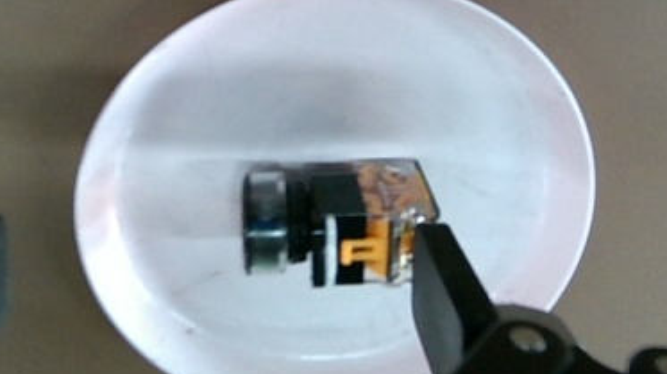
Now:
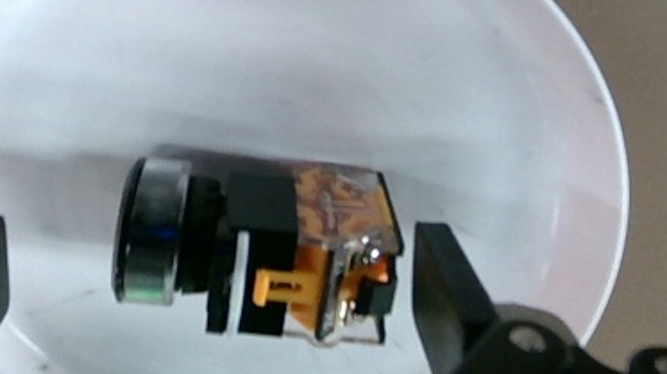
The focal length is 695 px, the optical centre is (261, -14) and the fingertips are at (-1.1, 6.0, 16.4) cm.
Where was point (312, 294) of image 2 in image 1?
[381, 252]
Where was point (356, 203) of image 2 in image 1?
[403, 185]
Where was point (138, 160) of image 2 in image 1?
[246, 174]
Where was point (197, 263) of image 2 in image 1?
[301, 242]
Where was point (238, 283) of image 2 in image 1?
[331, 251]
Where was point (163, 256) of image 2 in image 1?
[277, 240]
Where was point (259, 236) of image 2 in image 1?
[341, 220]
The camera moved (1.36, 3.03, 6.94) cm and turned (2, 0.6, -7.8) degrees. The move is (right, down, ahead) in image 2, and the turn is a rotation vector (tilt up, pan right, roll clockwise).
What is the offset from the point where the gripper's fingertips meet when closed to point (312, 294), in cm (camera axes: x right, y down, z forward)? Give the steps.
In image 1: (381, 252)
Lens distortion: small, but there's too little parallax to triangulate reliably
Depth by eye ≈ 16.1 cm
Right of the camera = (x - centre x) * depth / focal length = (312 - 261) * 16.1 / 695 = 1.2 cm
Down from the camera = (y - centre y) * depth / focal length = (294 - (-14)) * 16.1 / 695 = 7.1 cm
Offset = (right, down, depth) - fingertips = (1.2, 7.1, 16.1) - (-1.1, 6.0, 16.4) = (2.3, 1.1, -0.3) cm
Would closing now pinch that exact spot? maybe
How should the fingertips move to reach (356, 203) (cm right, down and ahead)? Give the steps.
In image 1: (403, 185)
Lens distortion: small
Corrected for the turn = (403, 185) rotated by (-2, -0.6, 7.8) degrees = (367, 228)
Disparity in y = 228 - 203 = 25 px
Pixels from centre = 228 - (-14) = 242 px
Depth = (focal length * move down - pixels from centre * move ahead) / disparity = (695 * 3.03 - 242 * 6.94) / 25 = (2105.85 - 1679.48) / 25 = 426.37 / 25 = 17.1 cm
Right of the camera = (x - centre x) * depth / focal length = (356 - 261) * 17.1 / 695 = 2.3 cm
Down from the camera = (y - centre y) * depth / focal length = (203 - (-14)) * 17.1 / 695 = 5.3 cm
Offset = (right, down, depth) - fingertips = (2.3, 5.3, 17.1) - (-1.1, 6.0, 16.4) = (3.4, -0.7, 0.7) cm
Would closing now pinch that exact spot? maybe
